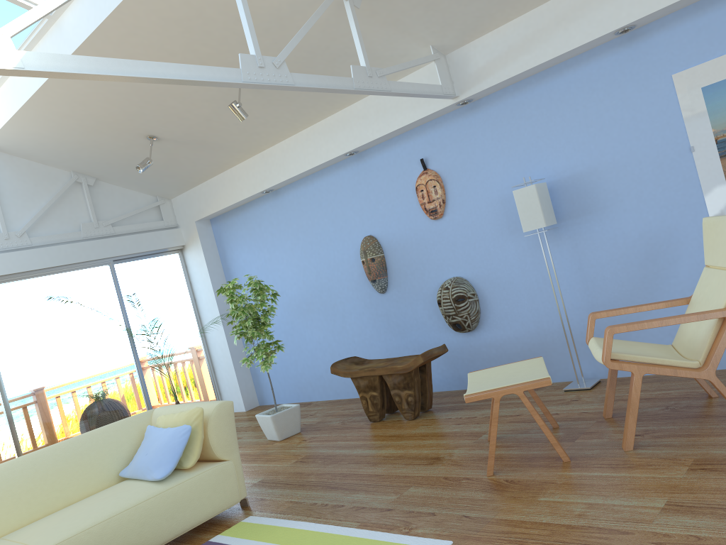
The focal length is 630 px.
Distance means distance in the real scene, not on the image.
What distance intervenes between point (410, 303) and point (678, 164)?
7.89ft

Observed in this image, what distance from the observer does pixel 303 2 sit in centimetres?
406

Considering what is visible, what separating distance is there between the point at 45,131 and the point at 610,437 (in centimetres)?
527

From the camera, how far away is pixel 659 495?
2.53 m

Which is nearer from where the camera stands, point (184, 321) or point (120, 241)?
point (120, 241)

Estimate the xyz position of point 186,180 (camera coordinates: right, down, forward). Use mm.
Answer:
(-1899, -986, 6751)

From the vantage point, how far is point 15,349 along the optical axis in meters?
5.81

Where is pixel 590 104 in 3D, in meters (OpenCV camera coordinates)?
(1.52, -1.12, 4.19)

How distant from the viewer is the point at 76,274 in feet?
20.8

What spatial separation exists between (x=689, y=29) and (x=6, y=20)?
15.5ft

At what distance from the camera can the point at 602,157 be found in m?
4.20

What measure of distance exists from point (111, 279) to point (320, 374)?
7.92 feet

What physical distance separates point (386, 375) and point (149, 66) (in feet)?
9.48

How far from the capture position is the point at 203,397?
7172 mm

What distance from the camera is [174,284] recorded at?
23.5 feet

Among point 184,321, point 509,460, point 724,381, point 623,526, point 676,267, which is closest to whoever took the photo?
point 623,526

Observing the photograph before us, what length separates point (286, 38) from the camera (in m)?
4.41

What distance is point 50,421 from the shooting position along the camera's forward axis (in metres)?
5.91

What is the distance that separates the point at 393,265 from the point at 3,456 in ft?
12.6

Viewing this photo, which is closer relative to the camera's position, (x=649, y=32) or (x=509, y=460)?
(x=509, y=460)

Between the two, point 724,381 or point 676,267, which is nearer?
point 724,381

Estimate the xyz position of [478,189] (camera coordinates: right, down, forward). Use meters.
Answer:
(0.89, -0.64, 4.86)

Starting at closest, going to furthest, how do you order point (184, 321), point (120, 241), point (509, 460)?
1. point (509, 460)
2. point (120, 241)
3. point (184, 321)
